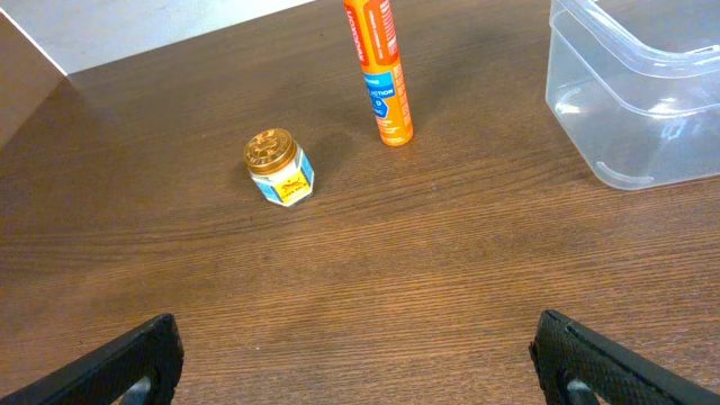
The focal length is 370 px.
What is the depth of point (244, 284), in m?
0.259
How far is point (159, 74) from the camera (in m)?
0.524
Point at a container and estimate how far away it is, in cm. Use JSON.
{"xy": [368, 32], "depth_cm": 22.9}
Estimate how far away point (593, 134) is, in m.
0.217
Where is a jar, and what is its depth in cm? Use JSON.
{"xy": [276, 159], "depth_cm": 26.1}
